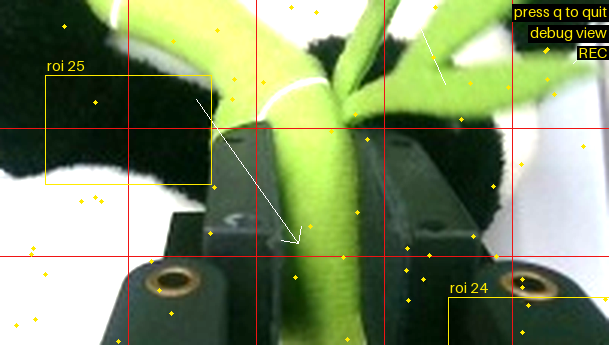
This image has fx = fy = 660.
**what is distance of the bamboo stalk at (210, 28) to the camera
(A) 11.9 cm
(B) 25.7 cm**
(A)

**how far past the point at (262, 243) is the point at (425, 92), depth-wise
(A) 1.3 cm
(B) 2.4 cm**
(B)

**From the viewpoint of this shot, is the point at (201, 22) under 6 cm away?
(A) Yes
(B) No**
(B)

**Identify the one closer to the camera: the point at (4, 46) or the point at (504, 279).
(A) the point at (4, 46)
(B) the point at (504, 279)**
(B)

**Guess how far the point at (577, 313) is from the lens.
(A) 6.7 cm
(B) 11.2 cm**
(A)

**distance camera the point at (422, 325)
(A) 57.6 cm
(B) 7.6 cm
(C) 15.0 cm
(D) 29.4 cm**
(B)

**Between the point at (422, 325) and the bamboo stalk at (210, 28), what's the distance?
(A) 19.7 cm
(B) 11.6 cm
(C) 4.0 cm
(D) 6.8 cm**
(D)

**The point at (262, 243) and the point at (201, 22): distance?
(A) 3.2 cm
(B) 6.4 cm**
(B)

